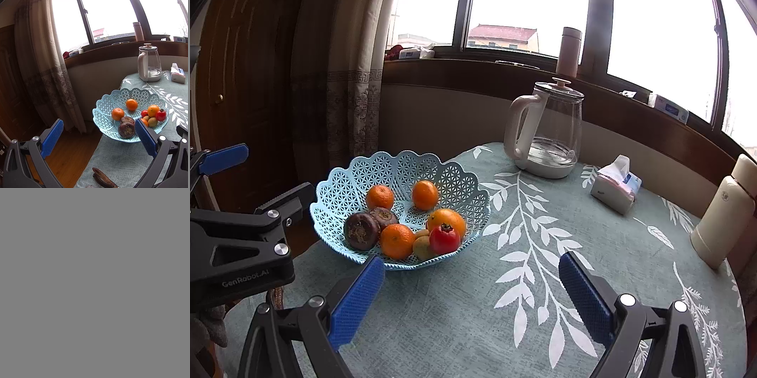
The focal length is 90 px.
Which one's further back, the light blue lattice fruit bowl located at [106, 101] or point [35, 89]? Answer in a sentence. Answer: Point [35, 89] is further.
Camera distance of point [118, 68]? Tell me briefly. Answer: Roughly 68.1 cm from the viewpoint.
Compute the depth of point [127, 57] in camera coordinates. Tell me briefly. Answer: Approximately 60.7 cm.
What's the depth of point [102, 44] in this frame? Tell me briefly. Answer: Somewhere near 74.5 cm.
